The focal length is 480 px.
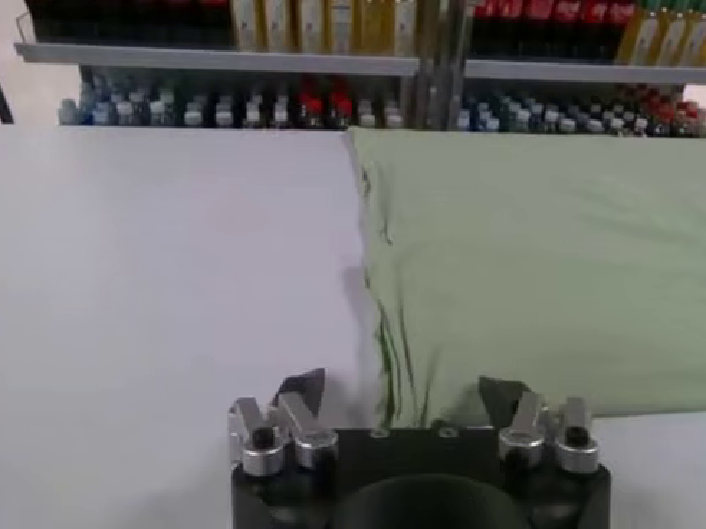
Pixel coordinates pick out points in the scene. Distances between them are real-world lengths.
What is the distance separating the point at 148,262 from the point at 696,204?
0.456 metres

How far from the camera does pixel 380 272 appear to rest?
1.015 ft

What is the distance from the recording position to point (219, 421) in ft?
0.712

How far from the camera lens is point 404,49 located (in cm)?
111.9

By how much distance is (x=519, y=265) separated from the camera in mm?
325

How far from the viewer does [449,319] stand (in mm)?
277

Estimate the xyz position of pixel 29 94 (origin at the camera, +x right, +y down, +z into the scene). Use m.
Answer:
(-1.033, -0.544, 1.563)

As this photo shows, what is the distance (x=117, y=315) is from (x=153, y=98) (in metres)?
1.100

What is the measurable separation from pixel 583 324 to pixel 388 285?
11.9cm

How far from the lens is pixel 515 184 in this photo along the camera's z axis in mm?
423

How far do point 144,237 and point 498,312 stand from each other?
24.1cm

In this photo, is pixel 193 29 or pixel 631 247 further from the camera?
pixel 193 29

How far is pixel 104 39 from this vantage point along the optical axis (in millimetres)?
1066

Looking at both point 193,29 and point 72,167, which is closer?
point 72,167

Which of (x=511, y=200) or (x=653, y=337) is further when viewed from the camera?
(x=511, y=200)

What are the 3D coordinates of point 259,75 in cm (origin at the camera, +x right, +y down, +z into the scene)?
(-25.5, -51.7, 131.8)

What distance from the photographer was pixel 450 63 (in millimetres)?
1074

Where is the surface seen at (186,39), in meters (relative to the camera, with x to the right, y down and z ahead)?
(-0.373, -0.503, 1.084)

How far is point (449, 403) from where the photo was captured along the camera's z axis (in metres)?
0.228

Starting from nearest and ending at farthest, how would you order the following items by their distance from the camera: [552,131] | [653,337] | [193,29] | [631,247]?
[653,337] < [631,247] < [193,29] < [552,131]

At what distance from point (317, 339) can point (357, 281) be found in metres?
0.057

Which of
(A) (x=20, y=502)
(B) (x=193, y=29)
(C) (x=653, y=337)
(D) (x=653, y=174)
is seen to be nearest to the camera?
(A) (x=20, y=502)

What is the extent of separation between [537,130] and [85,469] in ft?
4.311
